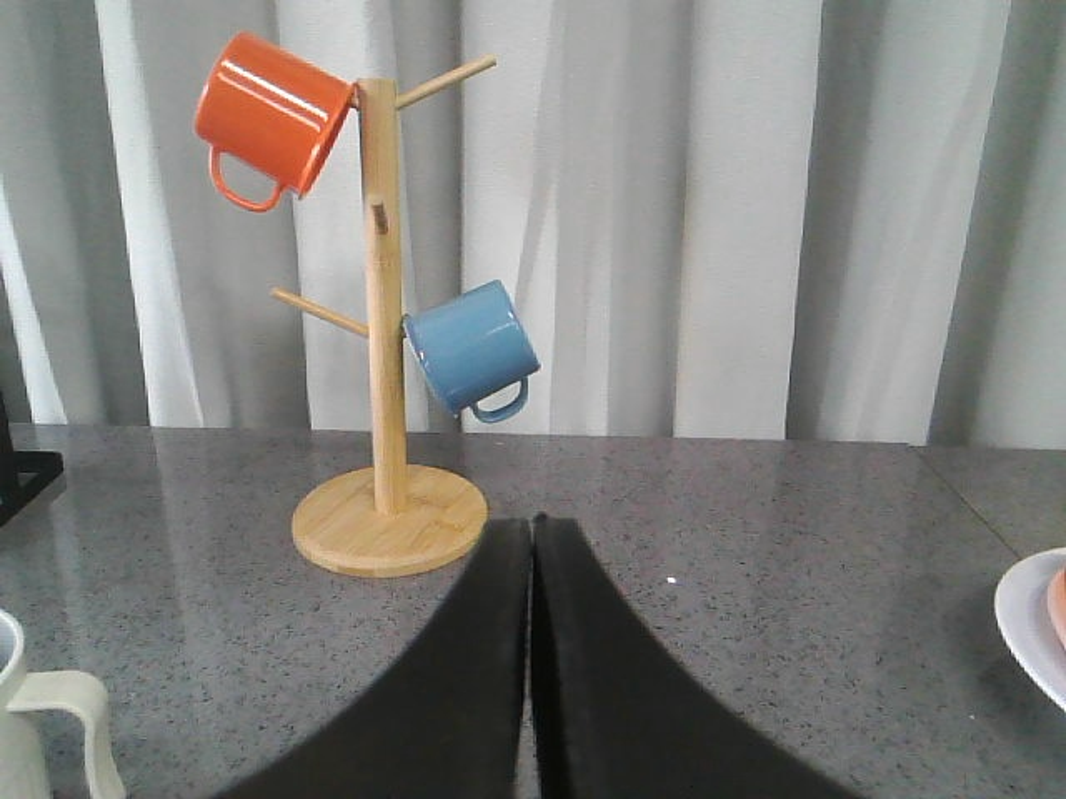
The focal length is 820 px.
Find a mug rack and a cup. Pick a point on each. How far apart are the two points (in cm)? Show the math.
Mug rack: at (397, 516), depth ≈ 55.5 cm
Cup: at (272, 112), depth ≈ 43.4 cm
Gap across the image ≈ 23.8 cm
Depth gap = 55.5 − 43.4 = 12.1 cm
Total distance = √(gap across the image² + depth gap²) = √(23.8² + 12.1²) = 26.7 cm
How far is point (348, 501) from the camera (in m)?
0.573
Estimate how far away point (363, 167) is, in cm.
46.7
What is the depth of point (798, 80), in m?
0.590
